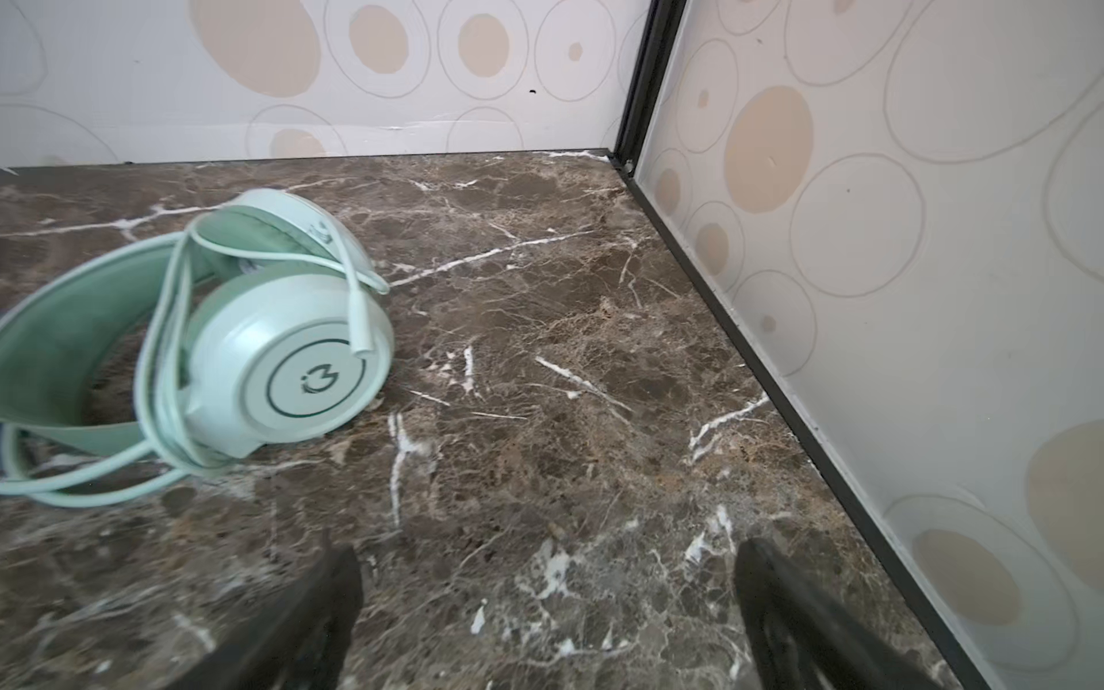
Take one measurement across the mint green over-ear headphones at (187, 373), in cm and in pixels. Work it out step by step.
Actual size ≈ 15.2 cm
Edge pixels: (136, 242), (225, 469)
Size in pixels = √((225 − 136)² + (469 − 242)²) = 244 px
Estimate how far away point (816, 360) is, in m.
0.352
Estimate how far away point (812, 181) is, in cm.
33.4
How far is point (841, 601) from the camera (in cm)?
23.2
